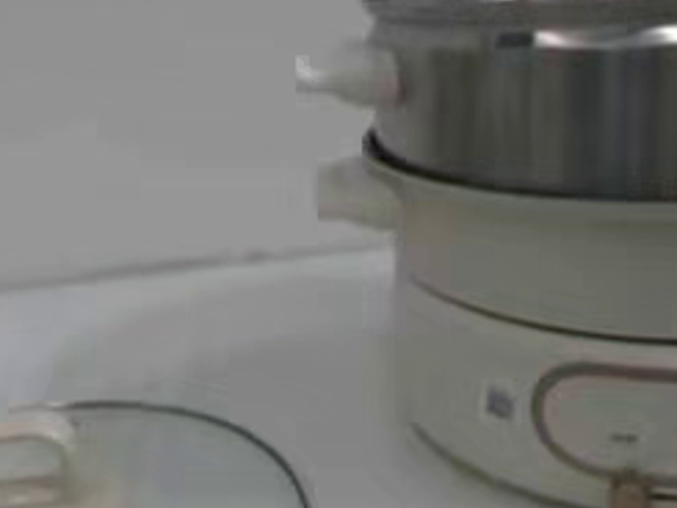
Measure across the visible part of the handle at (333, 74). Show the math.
True span ≈ 4.5 cm
Edge pixels: (297, 74), (396, 74)
Apparent span = 396 - 297 = 99 px
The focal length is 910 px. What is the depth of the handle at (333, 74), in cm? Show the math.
Depth = focal length × true span / apparent span = 910 × 4.5 / 99 = 41.4 cm
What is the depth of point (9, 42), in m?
0.698
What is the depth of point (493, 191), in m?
0.361
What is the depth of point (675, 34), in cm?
30.5
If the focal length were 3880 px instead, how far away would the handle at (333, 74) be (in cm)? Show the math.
Depth = focal length × true span / apparent span = 3880 × 4.5 / 99 = 176.4 cm
